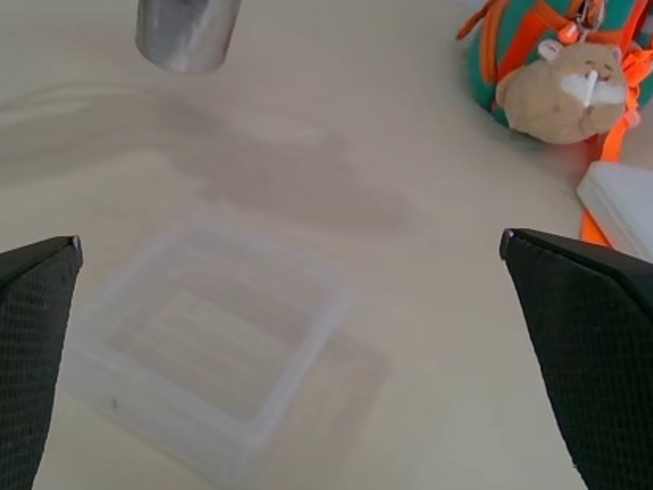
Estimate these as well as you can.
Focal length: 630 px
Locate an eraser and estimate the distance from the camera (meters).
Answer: No eraser in this image.
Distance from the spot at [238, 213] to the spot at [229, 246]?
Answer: 0.037m.
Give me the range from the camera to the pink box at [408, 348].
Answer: Can't see any pink box.
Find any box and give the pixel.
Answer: [216, 349]
